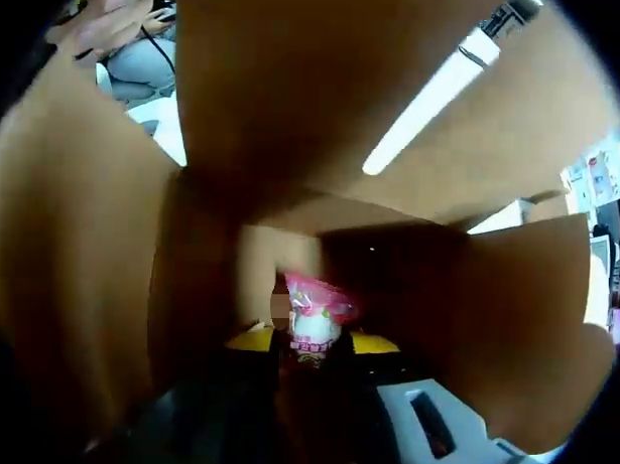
[request] dist point <288, 337> to the small pink-and-white packet near <313, 312>? A rough figure will do.
[reply] 19 mm
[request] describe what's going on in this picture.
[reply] a wrist or gripper camera is looking down into an open brown cardboard box, with the flaps spread out around the view. a gripper with yellow parts is down by a small pink and white packet inside. past the flaps there's part of a person at the top left and some bright, cluttered background on the right.
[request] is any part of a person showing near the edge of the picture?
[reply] yes, at the top left
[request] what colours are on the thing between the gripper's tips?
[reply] mostly pink and white
[request] Tell me how far it is between point <295, 361> and point <311, 351>. A rough figure will do.
[reply] 10 mm
